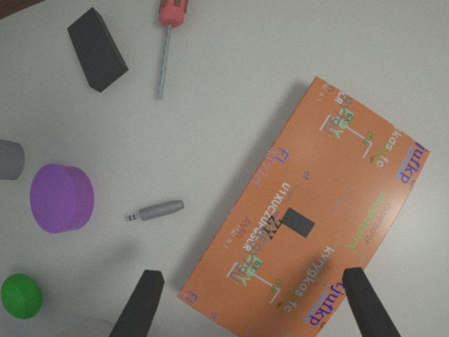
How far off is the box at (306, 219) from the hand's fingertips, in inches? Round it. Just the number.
2
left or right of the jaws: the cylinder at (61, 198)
left
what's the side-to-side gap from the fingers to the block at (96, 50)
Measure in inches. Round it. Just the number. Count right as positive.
-5
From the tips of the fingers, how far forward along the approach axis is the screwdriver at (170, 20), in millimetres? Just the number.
117
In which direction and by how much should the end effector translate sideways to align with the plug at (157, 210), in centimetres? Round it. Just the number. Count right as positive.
-6
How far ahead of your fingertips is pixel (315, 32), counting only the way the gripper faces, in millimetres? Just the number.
118
